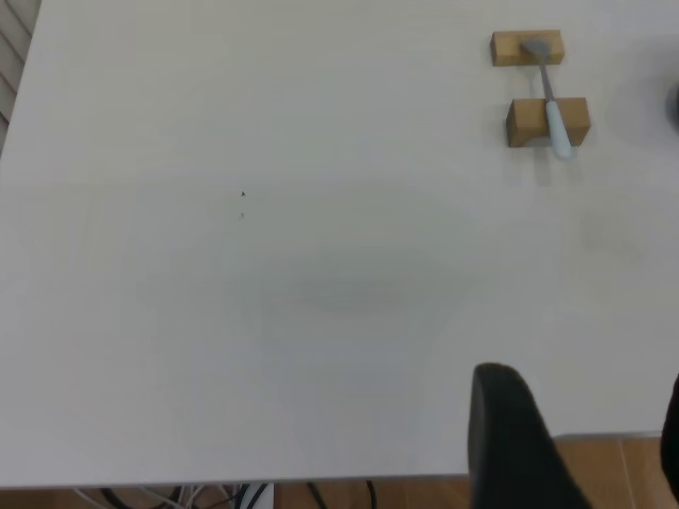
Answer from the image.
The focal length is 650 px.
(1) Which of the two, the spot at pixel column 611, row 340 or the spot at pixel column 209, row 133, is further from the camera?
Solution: spot at pixel column 209, row 133
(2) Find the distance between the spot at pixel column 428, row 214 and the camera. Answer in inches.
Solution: 21.1
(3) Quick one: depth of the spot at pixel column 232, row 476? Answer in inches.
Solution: 17.9
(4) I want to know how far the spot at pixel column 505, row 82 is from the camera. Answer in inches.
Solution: 23.3
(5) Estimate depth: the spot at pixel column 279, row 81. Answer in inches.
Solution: 23.7
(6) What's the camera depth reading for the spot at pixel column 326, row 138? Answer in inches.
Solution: 22.6
